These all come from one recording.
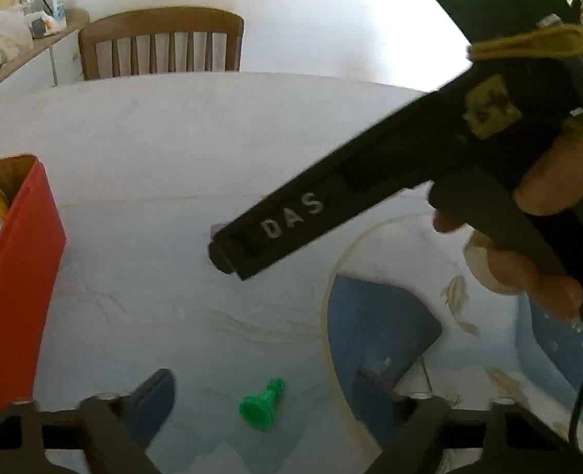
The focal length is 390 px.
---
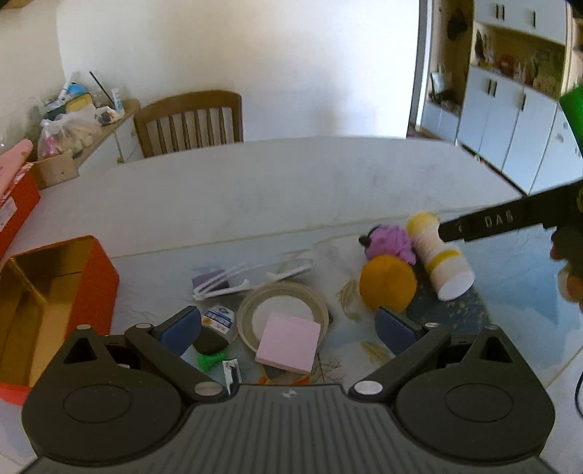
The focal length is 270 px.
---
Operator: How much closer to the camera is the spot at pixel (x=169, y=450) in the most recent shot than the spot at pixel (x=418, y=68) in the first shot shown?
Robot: 114.5 cm
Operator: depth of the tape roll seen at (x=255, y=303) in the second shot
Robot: ~23.5 cm
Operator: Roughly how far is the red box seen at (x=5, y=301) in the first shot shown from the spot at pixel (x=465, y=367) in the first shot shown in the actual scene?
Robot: ~23.6 cm
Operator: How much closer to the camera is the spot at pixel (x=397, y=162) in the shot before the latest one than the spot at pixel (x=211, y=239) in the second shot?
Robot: 21.9 cm
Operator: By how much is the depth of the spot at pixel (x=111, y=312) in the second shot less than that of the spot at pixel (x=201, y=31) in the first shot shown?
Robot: 68.0 cm
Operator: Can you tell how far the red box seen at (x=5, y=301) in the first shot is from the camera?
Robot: ~13.6 cm
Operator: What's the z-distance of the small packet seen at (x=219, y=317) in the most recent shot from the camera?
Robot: ~22.8 cm
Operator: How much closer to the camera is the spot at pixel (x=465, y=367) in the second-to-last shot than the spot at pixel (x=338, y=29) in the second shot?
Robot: 68.8 cm
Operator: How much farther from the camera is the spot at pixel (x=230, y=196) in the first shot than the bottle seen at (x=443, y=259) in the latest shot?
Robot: 4.2 cm
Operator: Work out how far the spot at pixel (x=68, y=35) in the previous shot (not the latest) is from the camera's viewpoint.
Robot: ~74.9 cm
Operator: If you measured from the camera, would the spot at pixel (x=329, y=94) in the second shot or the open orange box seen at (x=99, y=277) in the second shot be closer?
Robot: the open orange box seen at (x=99, y=277) in the second shot
